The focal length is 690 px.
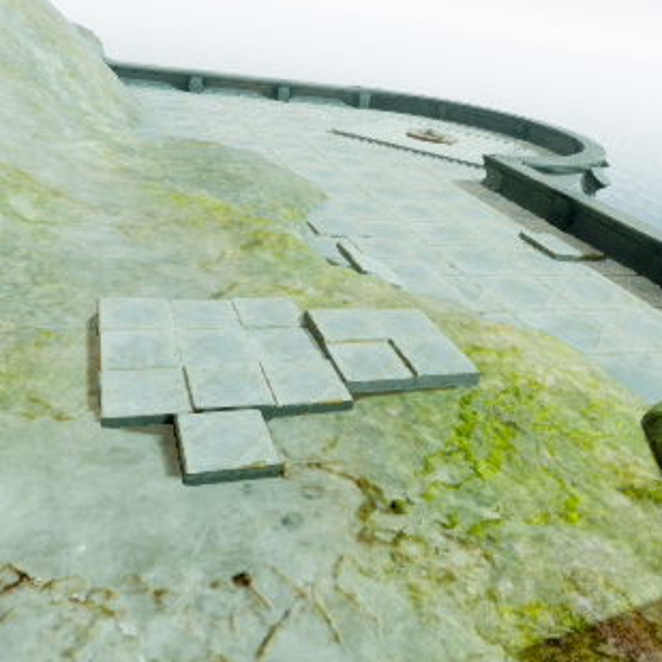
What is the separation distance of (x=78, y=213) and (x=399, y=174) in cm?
1052

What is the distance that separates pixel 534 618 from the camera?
521cm

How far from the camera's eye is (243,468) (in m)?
6.00

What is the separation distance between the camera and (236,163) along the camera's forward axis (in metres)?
15.5

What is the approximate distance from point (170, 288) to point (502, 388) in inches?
172

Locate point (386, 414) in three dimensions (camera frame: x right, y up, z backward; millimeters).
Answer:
(569, -788, -7194)

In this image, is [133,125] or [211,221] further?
[133,125]

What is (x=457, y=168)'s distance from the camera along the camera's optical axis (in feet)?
68.8

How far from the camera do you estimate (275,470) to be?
20.1 feet

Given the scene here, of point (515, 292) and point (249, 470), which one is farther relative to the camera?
point (515, 292)

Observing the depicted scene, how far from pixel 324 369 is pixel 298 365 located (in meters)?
0.28

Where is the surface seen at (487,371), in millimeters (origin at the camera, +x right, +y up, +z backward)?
(1849, -420, -8258)

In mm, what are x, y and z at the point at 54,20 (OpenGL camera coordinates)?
(-8579, 9654, -20057)

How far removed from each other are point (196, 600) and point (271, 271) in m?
5.77

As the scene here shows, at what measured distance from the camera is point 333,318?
8441 mm

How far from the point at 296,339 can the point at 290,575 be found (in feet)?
10.7

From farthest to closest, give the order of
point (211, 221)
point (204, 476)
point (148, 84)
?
point (148, 84) → point (211, 221) → point (204, 476)

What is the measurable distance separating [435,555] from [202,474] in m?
1.95

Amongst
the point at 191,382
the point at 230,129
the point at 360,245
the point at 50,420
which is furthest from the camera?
the point at 230,129

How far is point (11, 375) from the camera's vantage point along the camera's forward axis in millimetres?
6842

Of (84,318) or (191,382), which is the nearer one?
(191,382)

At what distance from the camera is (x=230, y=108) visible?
24.8 m

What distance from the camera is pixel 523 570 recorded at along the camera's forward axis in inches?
220
